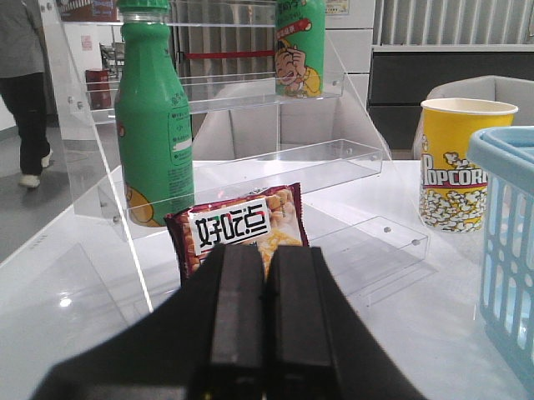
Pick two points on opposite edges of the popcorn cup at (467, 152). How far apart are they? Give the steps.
True size ≈ 19.7 cm
Edges: (463, 233), (470, 98)
Size in the image = √((470 - 463)² + (233 - 98)²) = 135 px
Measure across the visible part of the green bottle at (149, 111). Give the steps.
True size ≈ 6.4 cm
Edges: (115, 115), (189, 108)
Size in the image = √((189 - 115)² + (115 - 108)²) = 74 px
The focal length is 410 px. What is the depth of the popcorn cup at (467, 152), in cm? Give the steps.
Distance from the camera = focal length × true size / size in the image = 410 × 19.7 / 135 = 59.8 cm
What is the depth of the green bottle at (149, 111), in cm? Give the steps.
Distance from the camera = focal length × true size / size in the image = 410 × 6.4 / 74 = 35.5 cm
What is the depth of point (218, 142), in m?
1.086
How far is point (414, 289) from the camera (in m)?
0.465
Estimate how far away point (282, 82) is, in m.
0.539
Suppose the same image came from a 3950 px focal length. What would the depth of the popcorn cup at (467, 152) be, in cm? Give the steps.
Distance from the camera = focal length × true size / size in the image = 3950 × 19.7 / 135 = 576.4 cm
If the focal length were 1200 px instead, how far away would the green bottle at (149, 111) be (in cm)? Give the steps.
Distance from the camera = focal length × true size / size in the image = 1200 × 6.4 / 74 = 103.8 cm
